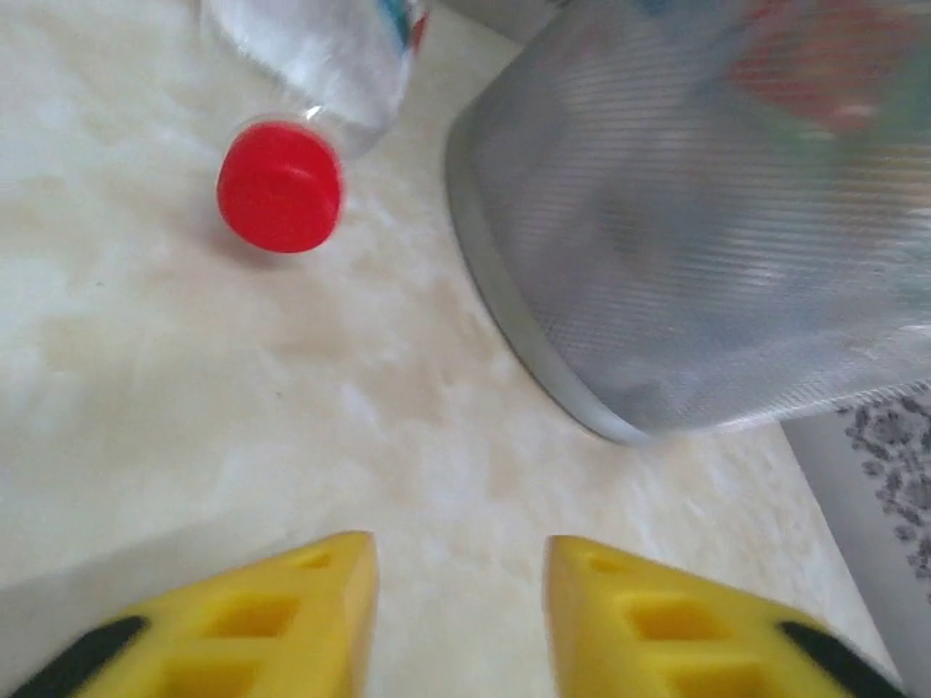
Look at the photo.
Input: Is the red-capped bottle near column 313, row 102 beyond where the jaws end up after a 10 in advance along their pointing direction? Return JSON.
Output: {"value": false}
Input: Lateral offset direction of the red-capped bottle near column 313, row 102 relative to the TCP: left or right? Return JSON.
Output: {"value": "left"}
